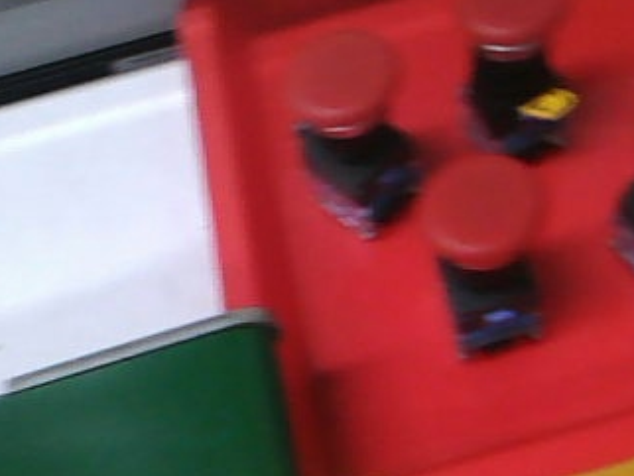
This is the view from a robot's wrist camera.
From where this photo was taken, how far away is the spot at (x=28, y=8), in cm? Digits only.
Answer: 40.3
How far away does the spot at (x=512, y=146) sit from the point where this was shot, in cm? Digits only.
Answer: 36.3
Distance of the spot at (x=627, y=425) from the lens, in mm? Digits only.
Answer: 288
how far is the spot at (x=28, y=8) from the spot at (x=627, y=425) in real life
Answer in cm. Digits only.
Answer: 28.1
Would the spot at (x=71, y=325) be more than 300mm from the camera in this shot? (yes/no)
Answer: yes
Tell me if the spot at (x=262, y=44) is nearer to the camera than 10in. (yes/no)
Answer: no
